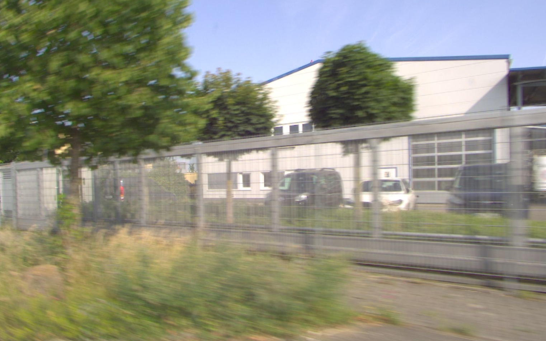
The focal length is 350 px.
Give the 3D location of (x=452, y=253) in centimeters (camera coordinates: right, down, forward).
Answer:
(245, 110, 497)

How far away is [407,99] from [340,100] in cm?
137

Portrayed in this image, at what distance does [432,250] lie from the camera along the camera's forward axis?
5.07 m

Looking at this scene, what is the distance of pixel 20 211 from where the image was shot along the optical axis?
1069 cm

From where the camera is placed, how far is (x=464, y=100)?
65.0 ft

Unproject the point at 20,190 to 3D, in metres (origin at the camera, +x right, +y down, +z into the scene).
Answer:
(-8.02, 0.59, 10.64)

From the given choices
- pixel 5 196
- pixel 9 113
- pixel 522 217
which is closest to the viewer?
pixel 9 113

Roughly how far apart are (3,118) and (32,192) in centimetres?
829

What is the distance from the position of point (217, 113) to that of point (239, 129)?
2.02ft

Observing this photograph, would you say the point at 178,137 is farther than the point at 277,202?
No

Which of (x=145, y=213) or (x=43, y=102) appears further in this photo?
(x=145, y=213)

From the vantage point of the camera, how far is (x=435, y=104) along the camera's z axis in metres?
20.4

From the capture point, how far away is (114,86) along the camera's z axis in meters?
3.74

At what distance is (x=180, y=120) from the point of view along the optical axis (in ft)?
14.4

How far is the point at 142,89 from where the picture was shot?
3.99 m

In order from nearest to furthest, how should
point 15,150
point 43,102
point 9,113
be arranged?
1. point 9,113
2. point 43,102
3. point 15,150

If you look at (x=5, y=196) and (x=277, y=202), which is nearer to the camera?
(x=277, y=202)

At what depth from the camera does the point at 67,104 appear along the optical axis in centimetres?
360

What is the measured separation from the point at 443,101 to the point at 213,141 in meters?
16.3

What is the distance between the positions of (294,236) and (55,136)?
3.89 m

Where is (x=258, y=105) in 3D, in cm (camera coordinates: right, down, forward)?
(-35, -149, 844)

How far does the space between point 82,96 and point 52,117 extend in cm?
129

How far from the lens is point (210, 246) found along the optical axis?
7.20 meters
